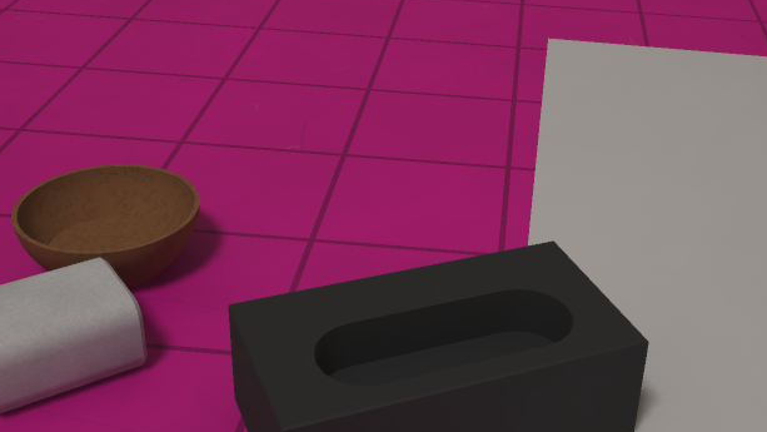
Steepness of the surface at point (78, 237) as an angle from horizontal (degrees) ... 0
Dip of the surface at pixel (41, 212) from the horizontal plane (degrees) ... 67
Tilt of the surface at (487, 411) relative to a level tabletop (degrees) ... 90
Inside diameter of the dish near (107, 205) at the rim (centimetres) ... 5
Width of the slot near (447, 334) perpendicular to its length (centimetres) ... 2
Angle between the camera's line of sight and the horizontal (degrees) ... 30
